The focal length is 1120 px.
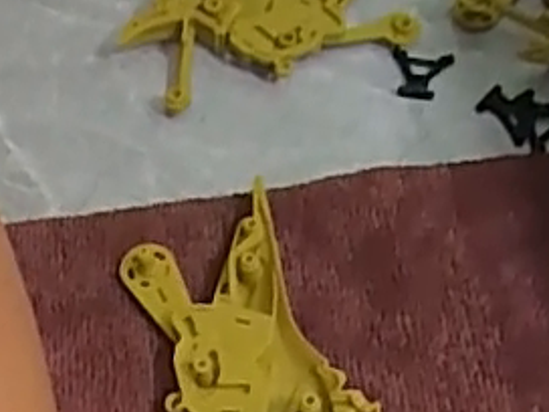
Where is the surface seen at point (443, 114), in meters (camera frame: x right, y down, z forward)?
(0.056, -0.031, 0.378)

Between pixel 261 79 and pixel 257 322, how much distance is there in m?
0.107

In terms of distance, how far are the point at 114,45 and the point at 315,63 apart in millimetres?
74

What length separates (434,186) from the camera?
0.348m

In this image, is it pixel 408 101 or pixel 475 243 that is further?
pixel 408 101

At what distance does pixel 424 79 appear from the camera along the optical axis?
0.387 meters

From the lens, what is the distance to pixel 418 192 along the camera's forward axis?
0.345 metres

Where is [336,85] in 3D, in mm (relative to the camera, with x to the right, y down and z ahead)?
(21, -41, 384)

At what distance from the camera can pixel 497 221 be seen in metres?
0.340

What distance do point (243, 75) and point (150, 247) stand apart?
0.087 meters

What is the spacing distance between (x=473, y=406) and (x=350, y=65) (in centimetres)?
13.6

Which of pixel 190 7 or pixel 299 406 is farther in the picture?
pixel 190 7

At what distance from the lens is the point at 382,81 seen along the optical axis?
0.386m

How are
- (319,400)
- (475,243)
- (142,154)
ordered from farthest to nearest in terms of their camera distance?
(142,154), (475,243), (319,400)

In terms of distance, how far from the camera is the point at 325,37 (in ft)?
1.287

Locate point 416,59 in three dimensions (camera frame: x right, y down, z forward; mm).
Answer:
(49, -51, 391)

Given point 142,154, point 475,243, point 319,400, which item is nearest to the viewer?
point 319,400

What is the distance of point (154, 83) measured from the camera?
39.2 cm

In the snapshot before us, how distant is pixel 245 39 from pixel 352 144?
5.8cm

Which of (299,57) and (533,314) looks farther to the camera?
(299,57)

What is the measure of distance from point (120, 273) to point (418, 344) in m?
0.090

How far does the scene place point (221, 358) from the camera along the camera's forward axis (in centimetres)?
30.9

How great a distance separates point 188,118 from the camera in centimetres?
38.3
